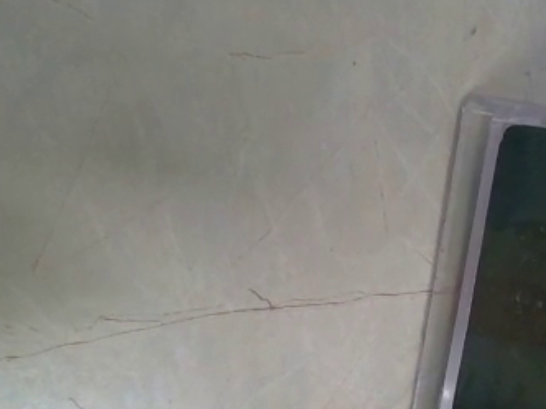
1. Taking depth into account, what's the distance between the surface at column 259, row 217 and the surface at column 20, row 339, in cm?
5.2 cm
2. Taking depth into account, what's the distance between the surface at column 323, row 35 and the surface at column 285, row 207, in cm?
3.7 cm
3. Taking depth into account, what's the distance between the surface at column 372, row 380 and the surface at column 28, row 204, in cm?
9.4 cm
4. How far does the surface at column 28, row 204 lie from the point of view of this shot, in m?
0.115 m
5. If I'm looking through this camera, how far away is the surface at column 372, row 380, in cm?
16.2 cm
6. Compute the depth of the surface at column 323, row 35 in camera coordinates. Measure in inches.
5.4 in
